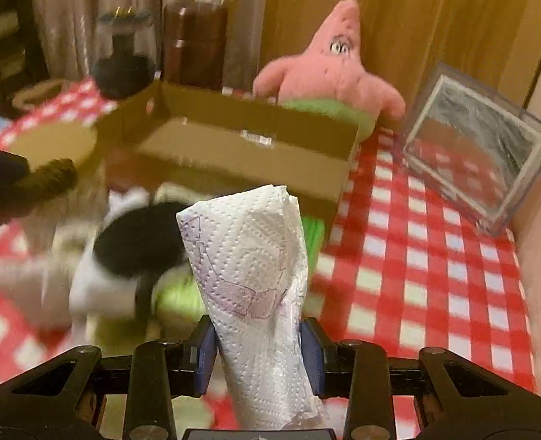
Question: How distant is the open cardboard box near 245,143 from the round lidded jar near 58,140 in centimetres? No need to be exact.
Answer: Roughly 31 cm

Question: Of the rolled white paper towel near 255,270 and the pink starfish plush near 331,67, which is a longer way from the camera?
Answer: The pink starfish plush

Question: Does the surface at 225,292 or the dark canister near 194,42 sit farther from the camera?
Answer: The dark canister near 194,42

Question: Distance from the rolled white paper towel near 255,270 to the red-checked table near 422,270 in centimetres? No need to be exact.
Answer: Roughly 32 cm

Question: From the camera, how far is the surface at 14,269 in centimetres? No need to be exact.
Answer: Roughly 26 cm

